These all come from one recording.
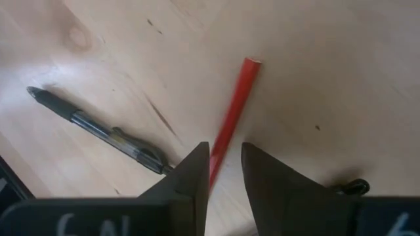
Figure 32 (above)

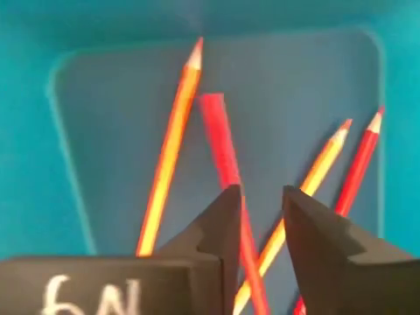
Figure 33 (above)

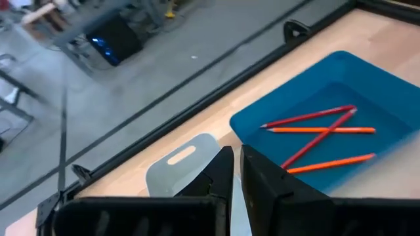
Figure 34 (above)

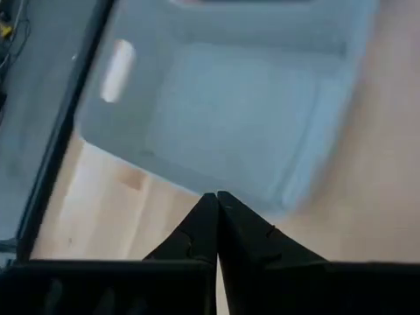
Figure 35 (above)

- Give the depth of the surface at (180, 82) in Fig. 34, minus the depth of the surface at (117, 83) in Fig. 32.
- 191.4 cm.
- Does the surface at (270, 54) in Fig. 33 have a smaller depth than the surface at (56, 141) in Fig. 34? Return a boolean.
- True
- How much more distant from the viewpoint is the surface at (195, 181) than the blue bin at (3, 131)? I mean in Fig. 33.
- 4.8 cm.
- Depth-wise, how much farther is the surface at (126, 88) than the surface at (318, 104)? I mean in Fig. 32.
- 4.4 cm.
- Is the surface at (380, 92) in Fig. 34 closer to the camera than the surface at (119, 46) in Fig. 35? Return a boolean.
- False
